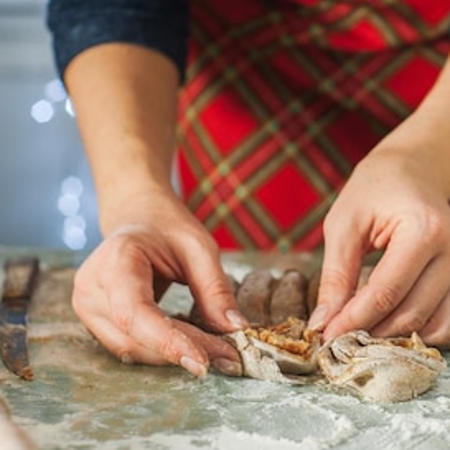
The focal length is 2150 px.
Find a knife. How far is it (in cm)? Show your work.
Location: (17, 314)
Endpoints: (15, 373), (18, 257)
Apparent span = sqrt((18 - 15)**2 + (373 - 257)**2) = 116 px
Physical span ~ 8.3 cm
Depth = focal length * physical span / apparent span = 2150 * 8.3 / 116 = 153.8 cm
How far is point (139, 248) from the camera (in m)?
1.456
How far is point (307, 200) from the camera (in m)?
1.898
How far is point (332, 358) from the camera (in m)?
1.388
